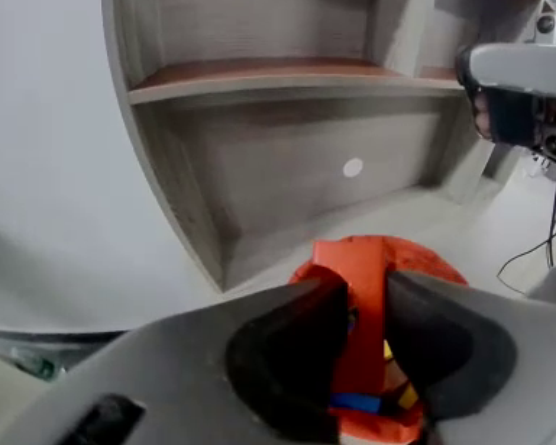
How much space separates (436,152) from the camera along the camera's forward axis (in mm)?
458

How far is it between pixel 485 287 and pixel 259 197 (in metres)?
0.492

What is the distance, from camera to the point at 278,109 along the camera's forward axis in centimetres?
31.5

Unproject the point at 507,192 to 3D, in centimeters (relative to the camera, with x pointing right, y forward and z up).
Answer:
(73.3, 45.5, 5.5)

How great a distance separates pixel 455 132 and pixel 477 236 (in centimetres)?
28.0

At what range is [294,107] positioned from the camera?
31.7cm

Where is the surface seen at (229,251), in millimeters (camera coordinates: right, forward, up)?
(-101, 481, -61)

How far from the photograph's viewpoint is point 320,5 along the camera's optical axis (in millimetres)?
203

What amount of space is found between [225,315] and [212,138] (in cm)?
31.2

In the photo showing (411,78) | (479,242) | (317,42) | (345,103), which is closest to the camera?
(411,78)

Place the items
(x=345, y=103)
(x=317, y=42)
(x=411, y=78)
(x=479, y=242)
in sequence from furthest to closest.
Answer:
(x=479, y=242), (x=345, y=103), (x=317, y=42), (x=411, y=78)

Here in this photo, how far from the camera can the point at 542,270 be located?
11.06 inches

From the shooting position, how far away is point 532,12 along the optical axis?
0.087 meters

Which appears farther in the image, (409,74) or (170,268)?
(170,268)

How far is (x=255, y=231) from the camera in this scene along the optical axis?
0.502 m

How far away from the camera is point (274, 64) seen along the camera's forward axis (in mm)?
210

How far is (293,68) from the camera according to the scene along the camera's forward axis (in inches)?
7.62

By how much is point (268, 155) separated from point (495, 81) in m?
0.344

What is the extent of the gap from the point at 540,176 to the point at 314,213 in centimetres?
308.0

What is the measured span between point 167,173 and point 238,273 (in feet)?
0.803

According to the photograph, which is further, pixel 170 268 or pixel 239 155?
pixel 170 268

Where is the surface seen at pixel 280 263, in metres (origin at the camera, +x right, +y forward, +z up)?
(0.003, 0.447, -0.080)

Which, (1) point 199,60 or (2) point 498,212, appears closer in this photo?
(1) point 199,60
